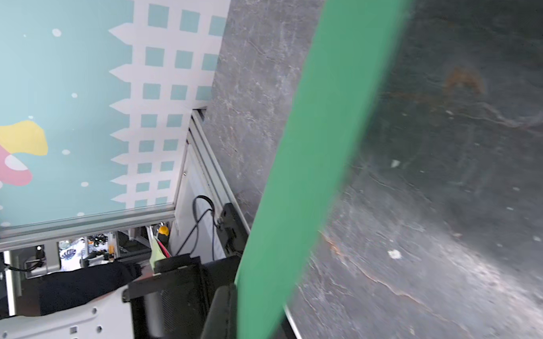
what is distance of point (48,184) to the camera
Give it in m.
It's 0.463 m away.

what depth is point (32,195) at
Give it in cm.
The camera is 46.1 cm from point (32,195).

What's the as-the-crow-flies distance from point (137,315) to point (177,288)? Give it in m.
0.050 m

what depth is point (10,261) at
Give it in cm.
Around 57.0 cm.

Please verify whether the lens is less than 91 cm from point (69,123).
Yes.

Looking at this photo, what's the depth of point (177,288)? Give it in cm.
Depth: 26.4 cm.

